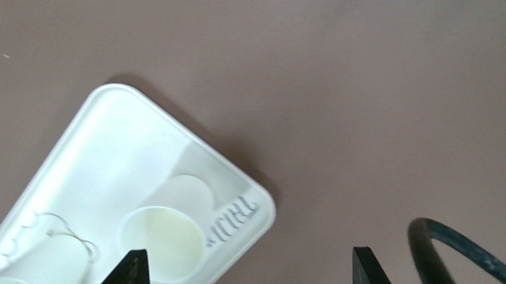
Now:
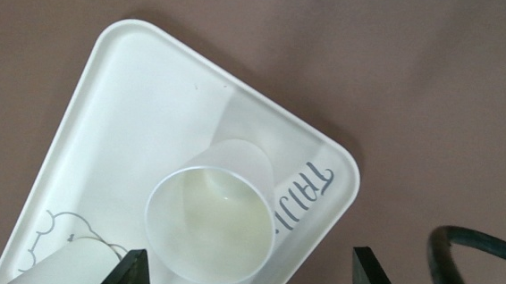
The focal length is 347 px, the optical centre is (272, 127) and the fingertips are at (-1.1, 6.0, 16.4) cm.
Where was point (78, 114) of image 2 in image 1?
[67, 144]
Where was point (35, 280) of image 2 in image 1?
[24, 268]
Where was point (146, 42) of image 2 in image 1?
[128, 100]
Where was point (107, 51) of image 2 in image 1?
[97, 103]
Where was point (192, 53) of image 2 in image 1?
[162, 113]
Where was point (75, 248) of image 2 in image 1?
[55, 242]
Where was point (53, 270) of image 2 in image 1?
[38, 259]
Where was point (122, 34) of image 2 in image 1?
[111, 93]
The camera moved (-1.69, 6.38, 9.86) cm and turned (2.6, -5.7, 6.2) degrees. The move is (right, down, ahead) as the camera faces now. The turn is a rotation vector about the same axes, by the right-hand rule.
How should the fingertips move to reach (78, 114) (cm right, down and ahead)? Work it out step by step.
Same point in image 1: (67, 144)
Lens distortion: small
Without the rotation = (67, 144) rotated by (-2.6, 5.7, -6.2) degrees = (114, 178)
Disparity in y = 178 - 114 = 64 px
Pixels from centre = 178 - 127 = 51 px
Depth = (focal length * move down - pixels from centre * move ahead) / disparity = (347 * 6.38 - 51 * 9.86) / 64 = (2213.86 - 502.86) / 64 = 1711 / 64 = 26.7 cm
Right of the camera ~ -15.1 cm
Down from the camera ~ -1.0 cm
Offset = (right, down, depth) - fingertips = (-15.1, -1.0, 26.7) - (-1.1, 6.0, 16.4) = (-14.0, -7.0, 10.3) cm
Between the fingers? no
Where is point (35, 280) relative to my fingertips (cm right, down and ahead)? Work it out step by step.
Same point in image 1: (24, 268)
Lens distortion: small
Without the rotation = (24, 268) rotated by (-2.6, 5.7, -6.2) degrees = (85, 301)
Disparity in x = 85 - 35 = 50 px
Pixels from centre = 85 - 272 = -187 px
Depth = (focal length * move right - pixels from centre * move ahead) / disparity = (347 * (-1.69) - (-187) * 9.86) / 50 = (-586.43 - (-1843.82)) / 50 = 1257.39 / 50 = 25.1 cm
Right of the camera ~ -17.4 cm
Down from the camera ~ 11.2 cm
Offset = (right, down, depth) - fingertips = (-17.4, 11.2, 25.1) - (-1.1, 6.0, 16.4) = (-16.3, 5.2, 8.7) cm
Between the fingers? no
